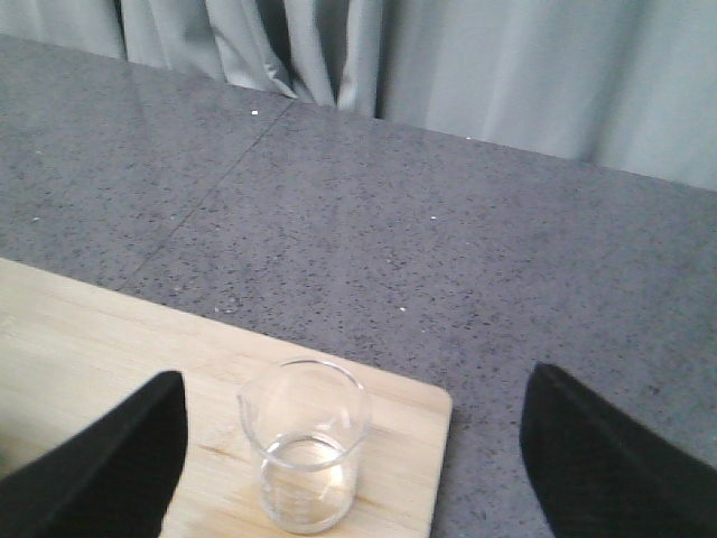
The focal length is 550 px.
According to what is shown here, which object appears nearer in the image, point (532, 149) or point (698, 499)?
point (698, 499)

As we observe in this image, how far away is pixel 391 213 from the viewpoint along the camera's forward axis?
1.454 ft

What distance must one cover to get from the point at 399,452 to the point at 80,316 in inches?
7.49

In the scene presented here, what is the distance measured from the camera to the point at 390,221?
435 mm

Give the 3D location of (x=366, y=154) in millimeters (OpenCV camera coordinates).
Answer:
(4, -96, 512)

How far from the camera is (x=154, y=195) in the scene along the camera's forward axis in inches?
16.98

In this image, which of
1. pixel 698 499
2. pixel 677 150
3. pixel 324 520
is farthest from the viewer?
pixel 677 150

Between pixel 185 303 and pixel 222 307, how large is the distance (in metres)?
0.024

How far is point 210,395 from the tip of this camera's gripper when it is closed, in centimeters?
18.2

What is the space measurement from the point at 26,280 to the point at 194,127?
0.785 ft

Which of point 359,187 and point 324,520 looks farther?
point 359,187

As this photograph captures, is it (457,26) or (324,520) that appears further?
(457,26)

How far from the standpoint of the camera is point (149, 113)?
52.9cm

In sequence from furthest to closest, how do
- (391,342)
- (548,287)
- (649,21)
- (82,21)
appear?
(82,21) → (649,21) → (548,287) → (391,342)

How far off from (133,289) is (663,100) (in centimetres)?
46.8

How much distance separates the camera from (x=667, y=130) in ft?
1.668

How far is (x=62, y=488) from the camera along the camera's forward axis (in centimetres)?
7.2

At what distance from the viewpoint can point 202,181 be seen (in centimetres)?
45.2

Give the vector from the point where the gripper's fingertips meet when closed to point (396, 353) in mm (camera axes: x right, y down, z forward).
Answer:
(20, 27, 215)

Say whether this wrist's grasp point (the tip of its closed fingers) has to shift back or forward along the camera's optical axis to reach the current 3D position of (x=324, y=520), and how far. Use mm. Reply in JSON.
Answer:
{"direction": "forward", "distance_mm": 107}

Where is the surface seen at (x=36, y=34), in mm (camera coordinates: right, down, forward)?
(-373, -254, 632)

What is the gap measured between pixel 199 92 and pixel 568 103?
36.7 centimetres

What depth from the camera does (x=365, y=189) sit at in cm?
46.7

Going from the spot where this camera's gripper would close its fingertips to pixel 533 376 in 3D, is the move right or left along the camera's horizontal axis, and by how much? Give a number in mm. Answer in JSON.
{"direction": "right", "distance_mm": 34}

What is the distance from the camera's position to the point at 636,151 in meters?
0.532

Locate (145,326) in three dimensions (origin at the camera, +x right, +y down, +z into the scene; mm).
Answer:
(-121, 39, 306)

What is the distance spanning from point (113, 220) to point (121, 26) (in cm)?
31.5
